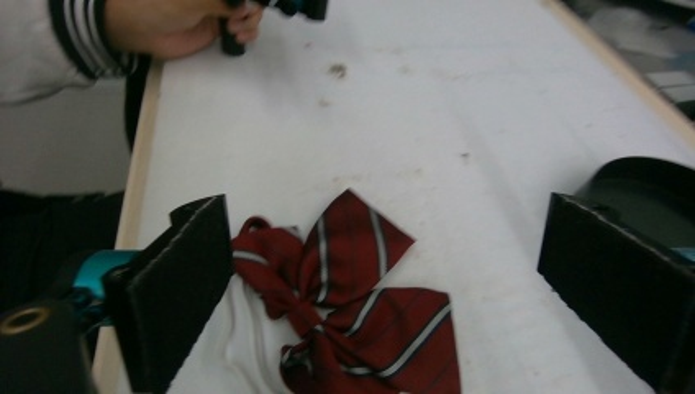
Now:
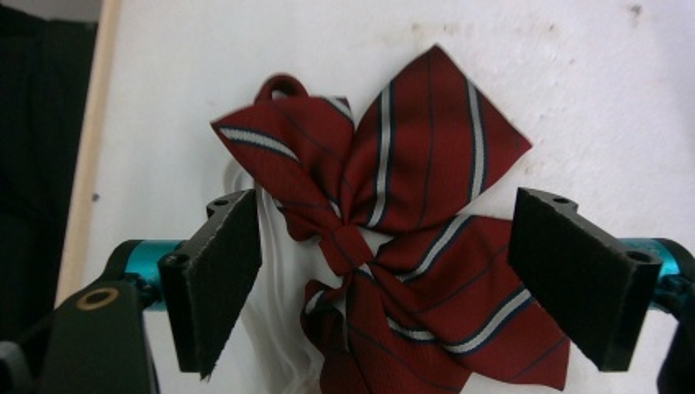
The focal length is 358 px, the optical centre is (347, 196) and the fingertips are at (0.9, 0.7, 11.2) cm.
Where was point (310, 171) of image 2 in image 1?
[278, 272]
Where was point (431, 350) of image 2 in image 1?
[369, 380]
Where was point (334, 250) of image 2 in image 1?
[297, 319]
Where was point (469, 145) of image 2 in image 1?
[374, 245]
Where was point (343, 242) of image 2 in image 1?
[303, 312]
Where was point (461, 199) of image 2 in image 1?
[374, 279]
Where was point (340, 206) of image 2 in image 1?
[299, 291]
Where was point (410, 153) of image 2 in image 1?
[339, 254]
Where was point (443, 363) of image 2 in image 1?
[379, 389]
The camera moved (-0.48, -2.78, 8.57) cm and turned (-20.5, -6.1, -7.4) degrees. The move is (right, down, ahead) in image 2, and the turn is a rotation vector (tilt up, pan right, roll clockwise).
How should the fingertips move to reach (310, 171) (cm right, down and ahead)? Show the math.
In image 1: (278, 272)
Lens distortion: small
Corrected for the turn = (278, 272) rotated by (20.5, 6.1, 7.4) degrees = (317, 136)
Shift in y = 136 - 171 = -35 px
Pixels from centre = 136 - 196 = -60 px
Depth = (focal length × move down - pixels from centre × move ahead) / shift = (358 × (-2.78) - (-60) × 8.57) / (-35) = (-995.24 - (-514.2)) / (-35) = -481.04 / (-35) = 13.7 cm
Right of the camera = (x - centre x) × depth / focal length = (310 - 347) × 13.7 / 358 = -1.4 cm
Down from the camera = (y - centre y) × depth / focal length = (171 - 196) × 13.7 / 358 = -1.0 cm
From the fingertips = (right, down, depth) - fingertips = (-1.4, -1.0, 13.7) - (0.9, 0.7, 11.2) = (-2.3, -1.7, 2.5) cm
Would the fingertips close on that exact spot? no
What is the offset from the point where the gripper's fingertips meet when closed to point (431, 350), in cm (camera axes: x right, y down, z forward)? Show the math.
In image 1: (369, 380)
Lens distortion: small
Corrected for the turn = (369, 380) rotated by (20.5, 6.1, 7.4) degrees = (390, 243)
Shift in y = 243 - 350 = -107 px
Pixels from centre = 243 - 196 = 47 px
Depth = (focal length × move down - pixels from centre × move ahead) / shift = (358 × (-2.78) - 47 × 8.57) / (-107) = (-995.24 - 402.79) / (-107) = -1398.03 / (-107) = 13.1 cm
Right of the camera = (x - centre x) × depth / focal length = (431 - 347) × 13.1 / 358 = 3.1 cm
Down from the camera = (y - centre y) × depth / focal length = (350 - 196) × 13.1 / 358 = 5.6 cm
From the fingertips = (right, down, depth) - fingertips = (3.1, 5.6, 13.1) - (0.9, 0.7, 11.2) = (2.2, 4.9, 1.9) cm
Would the fingertips close on that exact spot? no
